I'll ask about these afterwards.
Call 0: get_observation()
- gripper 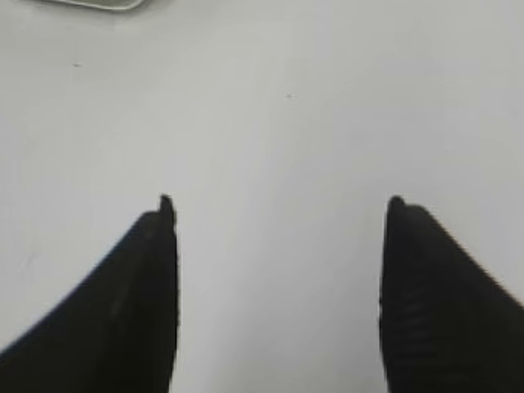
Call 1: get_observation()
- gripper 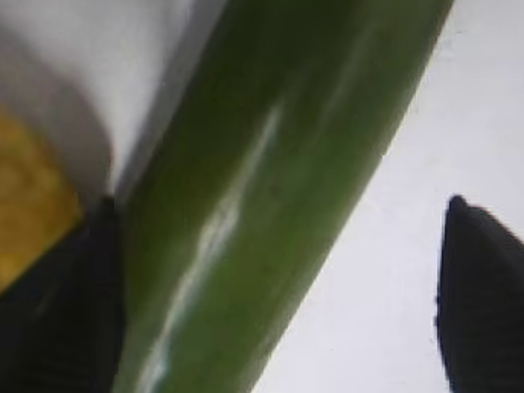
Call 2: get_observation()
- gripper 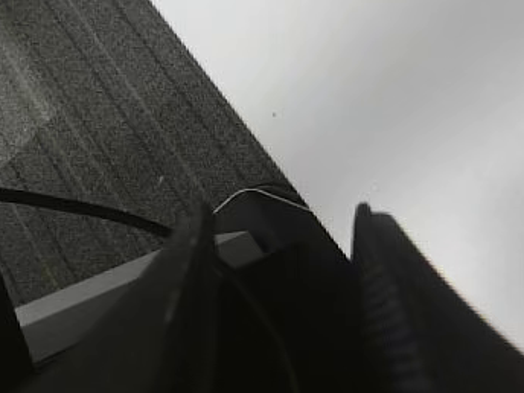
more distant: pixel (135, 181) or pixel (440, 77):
pixel (135, 181)
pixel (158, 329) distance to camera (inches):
3
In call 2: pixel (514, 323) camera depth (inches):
10
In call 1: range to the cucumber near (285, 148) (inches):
6
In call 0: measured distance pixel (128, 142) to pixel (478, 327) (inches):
12
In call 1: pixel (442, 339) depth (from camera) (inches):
5
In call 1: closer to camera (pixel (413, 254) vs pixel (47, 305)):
pixel (47, 305)
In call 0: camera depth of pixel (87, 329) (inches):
3
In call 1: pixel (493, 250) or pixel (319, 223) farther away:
pixel (319, 223)
